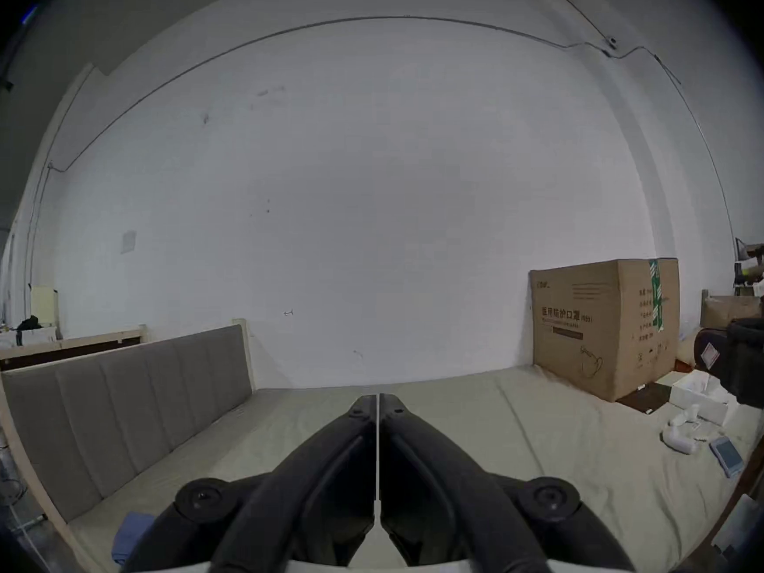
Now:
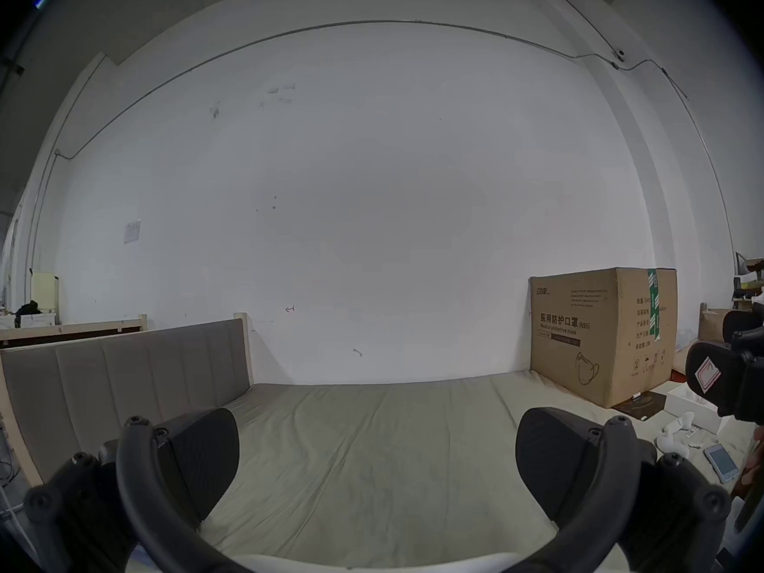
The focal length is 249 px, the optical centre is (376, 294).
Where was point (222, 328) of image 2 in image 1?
[220, 336]
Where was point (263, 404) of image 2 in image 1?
[265, 410]
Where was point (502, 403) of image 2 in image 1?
[506, 400]
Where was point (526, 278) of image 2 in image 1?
[526, 272]
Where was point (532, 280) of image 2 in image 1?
[531, 274]
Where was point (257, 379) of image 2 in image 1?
[258, 385]
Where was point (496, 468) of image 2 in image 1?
[500, 469]
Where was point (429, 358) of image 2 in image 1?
[430, 356]
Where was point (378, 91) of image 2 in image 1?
[368, 88]
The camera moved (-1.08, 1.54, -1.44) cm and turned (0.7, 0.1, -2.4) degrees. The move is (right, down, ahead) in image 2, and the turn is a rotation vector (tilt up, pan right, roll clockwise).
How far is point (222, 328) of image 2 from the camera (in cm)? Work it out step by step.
Match in image 1: (220, 336)
Lens distortion: too large to triangulate
Depth ≈ 97.2 cm
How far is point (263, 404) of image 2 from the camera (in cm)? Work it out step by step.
Match in image 1: (265, 410)
Lens distortion: too large to triangulate
Depth ≈ 92.8 cm
